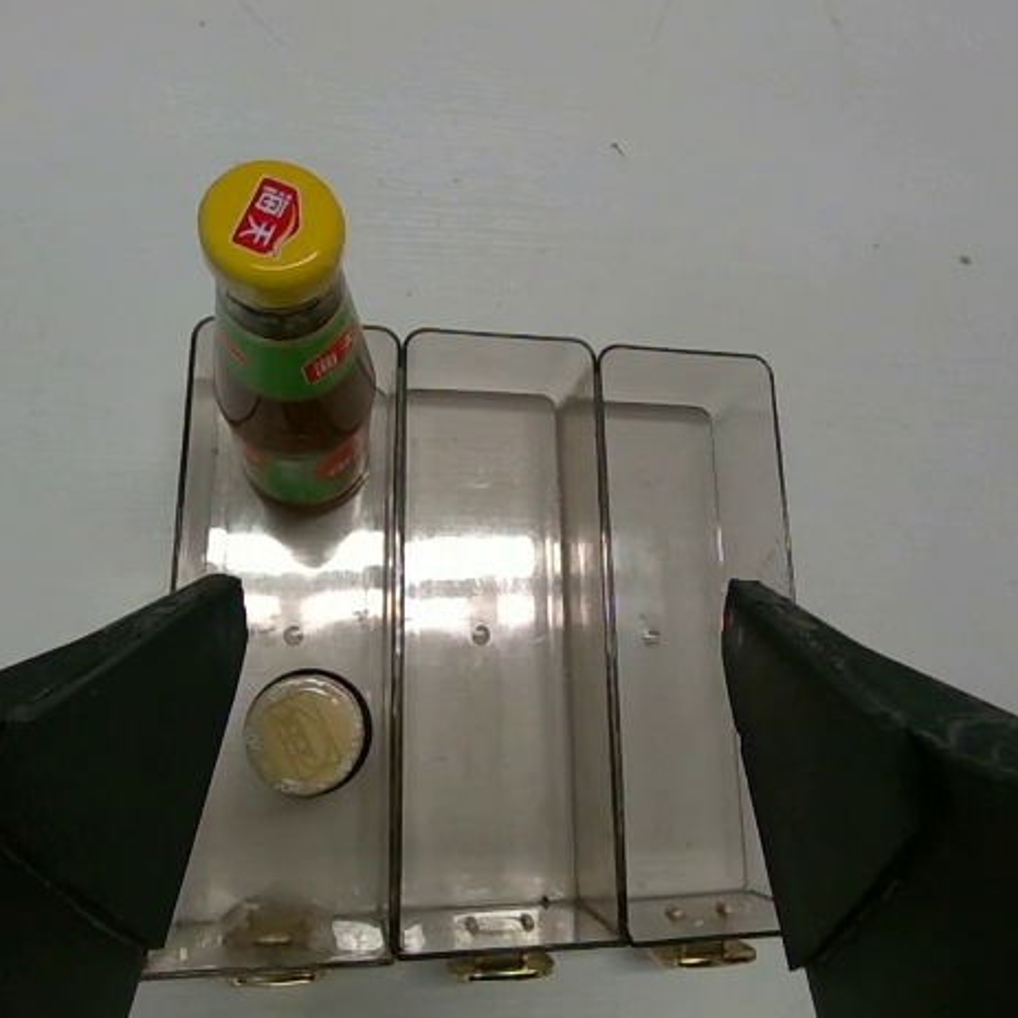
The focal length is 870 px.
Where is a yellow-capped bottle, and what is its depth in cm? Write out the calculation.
Location: (295, 381)
Edge pixels: (216, 343), (358, 325)
Size in pixels = √((358 − 216)² + (343 − 325)²) = 143 px
True size ≈ 3.9 cm
Distance from the camera = focal length × true size / size in pixels = 870 × 3.9 / 143 = 23.7 cm
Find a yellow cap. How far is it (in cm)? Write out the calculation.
Location: (271, 220)
Edge pixels: (271, 161), (271, 308)
Size in pixels = 308 − 161 = 147 px
True size ≈ 3.4 cm
Distance from the camera = focal length × true size / size in pixels = 870 × 3.4 / 147 = 20.1 cm
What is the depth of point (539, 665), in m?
0.38
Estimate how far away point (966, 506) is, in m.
0.44
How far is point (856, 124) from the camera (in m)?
0.49
